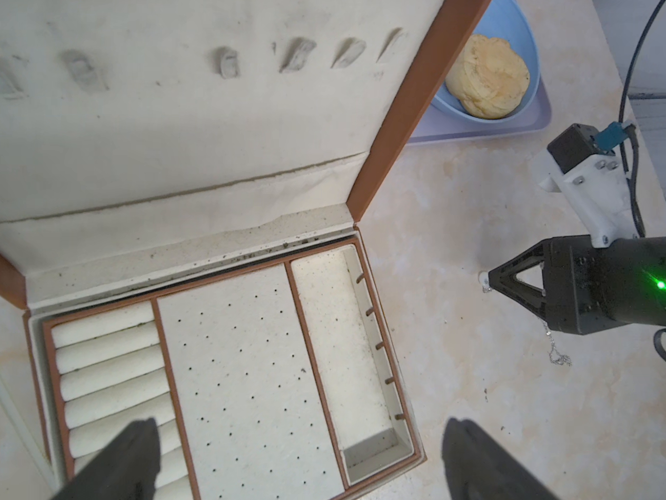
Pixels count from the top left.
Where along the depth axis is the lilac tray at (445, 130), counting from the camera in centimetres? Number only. 39.4
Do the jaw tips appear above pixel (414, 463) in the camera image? yes
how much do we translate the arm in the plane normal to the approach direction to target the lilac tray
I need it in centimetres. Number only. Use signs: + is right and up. [17.2, 0.2]
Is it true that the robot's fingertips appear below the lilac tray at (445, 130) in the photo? yes
